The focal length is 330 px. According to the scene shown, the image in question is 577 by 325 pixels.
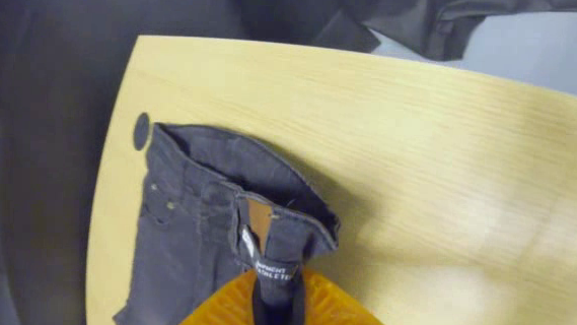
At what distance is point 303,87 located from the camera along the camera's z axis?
0.237 metres

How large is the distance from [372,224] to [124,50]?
0.543 meters

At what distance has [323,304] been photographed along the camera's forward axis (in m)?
0.109

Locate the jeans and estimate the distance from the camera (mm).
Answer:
[193, 218], 277 mm

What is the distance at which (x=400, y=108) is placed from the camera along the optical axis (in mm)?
185

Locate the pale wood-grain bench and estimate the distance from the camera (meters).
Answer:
(487, 187), 0.147 meters

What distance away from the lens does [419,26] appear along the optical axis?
0.852m

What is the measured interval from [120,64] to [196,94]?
294mm

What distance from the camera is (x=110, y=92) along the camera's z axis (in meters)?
0.521

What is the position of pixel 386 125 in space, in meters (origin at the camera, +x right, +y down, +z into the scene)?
(0.060, -0.025, 0.190)

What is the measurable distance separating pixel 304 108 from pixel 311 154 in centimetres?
4.0

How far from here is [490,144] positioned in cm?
14.8

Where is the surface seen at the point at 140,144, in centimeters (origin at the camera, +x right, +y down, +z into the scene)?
(-20.6, -2.5, 42.0)

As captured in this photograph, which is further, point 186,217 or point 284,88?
point 186,217

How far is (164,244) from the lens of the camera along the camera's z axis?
0.309 metres

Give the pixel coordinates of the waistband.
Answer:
[274,244]

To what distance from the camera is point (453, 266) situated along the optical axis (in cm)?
15.4

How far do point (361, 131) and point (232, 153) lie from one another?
0.341 ft

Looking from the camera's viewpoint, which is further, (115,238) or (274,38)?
(274,38)
